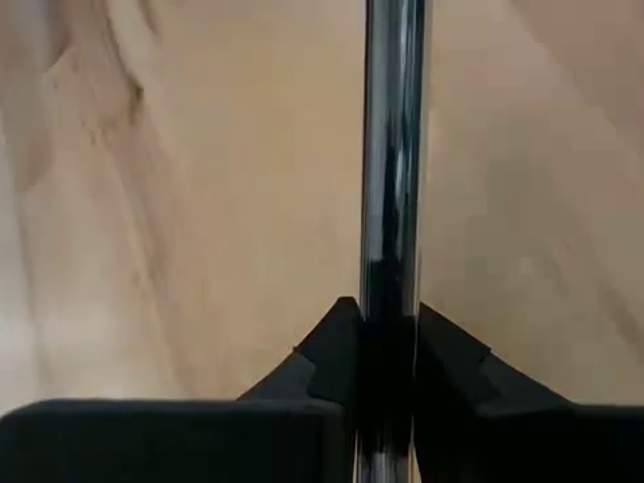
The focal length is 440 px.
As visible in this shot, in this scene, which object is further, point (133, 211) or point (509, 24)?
point (133, 211)

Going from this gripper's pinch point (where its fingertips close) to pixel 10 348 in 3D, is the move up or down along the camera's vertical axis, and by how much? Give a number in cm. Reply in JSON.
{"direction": "down", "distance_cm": 5.3}

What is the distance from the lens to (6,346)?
30.9 cm

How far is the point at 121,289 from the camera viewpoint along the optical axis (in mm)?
261

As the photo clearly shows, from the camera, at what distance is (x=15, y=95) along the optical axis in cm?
37.6

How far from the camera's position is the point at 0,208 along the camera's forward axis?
349 mm

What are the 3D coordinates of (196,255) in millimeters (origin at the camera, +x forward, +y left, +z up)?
(236, 67, -8)

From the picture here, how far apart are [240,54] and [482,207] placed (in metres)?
0.167

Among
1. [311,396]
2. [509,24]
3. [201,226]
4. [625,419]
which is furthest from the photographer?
[201,226]

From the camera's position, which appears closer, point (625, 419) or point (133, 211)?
point (625, 419)

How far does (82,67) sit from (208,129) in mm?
156

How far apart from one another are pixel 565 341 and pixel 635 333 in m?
0.021

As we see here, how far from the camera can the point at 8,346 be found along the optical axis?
0.307m

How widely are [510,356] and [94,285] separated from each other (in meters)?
0.242

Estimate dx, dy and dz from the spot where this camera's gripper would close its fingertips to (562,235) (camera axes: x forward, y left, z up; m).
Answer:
(0.042, -0.071, 0.023)

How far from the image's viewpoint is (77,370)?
26.6cm

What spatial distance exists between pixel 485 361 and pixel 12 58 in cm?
47.4

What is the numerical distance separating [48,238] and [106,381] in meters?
0.121

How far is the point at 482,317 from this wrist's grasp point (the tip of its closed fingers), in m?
0.068

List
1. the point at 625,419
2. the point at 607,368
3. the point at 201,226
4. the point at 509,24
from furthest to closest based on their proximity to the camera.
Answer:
the point at 201,226 > the point at 509,24 > the point at 607,368 > the point at 625,419

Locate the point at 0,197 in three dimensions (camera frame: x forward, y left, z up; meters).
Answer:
(0.353, 0.254, 0.035)

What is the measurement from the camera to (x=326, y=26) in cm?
22.4

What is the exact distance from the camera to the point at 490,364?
6.9 centimetres

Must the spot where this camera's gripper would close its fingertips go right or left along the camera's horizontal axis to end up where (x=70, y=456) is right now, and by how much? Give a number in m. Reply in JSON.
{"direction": "left", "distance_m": 0.036}

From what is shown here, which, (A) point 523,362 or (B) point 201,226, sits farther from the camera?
(B) point 201,226

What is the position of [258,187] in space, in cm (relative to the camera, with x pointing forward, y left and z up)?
(22.5, 3.2, 2.8)

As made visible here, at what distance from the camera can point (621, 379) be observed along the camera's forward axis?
133 mm
